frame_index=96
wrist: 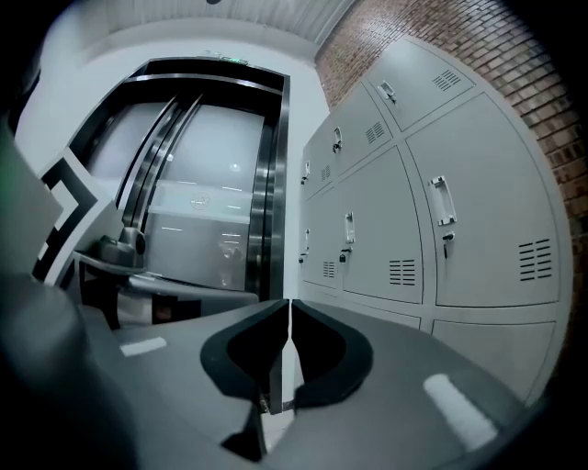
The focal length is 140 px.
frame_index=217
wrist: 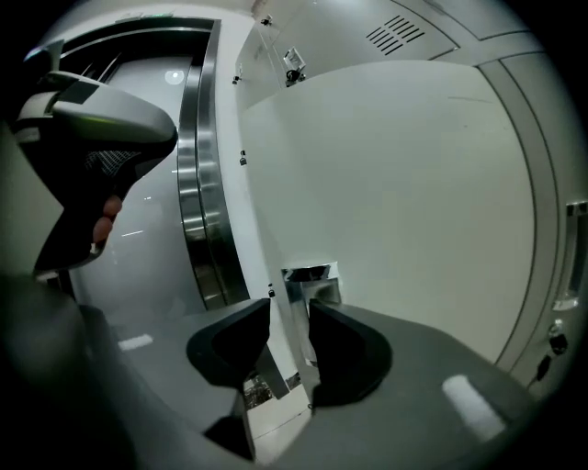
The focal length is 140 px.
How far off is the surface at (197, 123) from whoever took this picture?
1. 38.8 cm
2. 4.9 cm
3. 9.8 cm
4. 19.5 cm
1. 38.8 cm
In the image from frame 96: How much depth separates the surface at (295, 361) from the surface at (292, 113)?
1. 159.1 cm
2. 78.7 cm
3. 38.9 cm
3. 38.9 cm
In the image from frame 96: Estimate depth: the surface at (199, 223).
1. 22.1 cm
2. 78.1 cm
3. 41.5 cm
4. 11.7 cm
2. 78.1 cm
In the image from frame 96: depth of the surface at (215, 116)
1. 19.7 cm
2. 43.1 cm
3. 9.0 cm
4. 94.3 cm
4. 94.3 cm
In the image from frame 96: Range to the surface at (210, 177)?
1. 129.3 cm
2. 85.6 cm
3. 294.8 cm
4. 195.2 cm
2. 85.6 cm
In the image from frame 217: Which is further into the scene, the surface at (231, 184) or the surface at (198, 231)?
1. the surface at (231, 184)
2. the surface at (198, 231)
2. the surface at (198, 231)
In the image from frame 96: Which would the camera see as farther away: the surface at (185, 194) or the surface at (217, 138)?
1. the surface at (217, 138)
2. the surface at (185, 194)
1. the surface at (217, 138)
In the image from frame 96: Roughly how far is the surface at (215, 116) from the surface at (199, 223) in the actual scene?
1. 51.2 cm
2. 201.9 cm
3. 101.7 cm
3. 101.7 cm
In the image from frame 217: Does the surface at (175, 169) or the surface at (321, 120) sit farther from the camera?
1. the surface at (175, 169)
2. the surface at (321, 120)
1. the surface at (175, 169)
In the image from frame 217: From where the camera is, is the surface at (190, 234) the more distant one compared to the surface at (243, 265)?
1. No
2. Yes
2. Yes
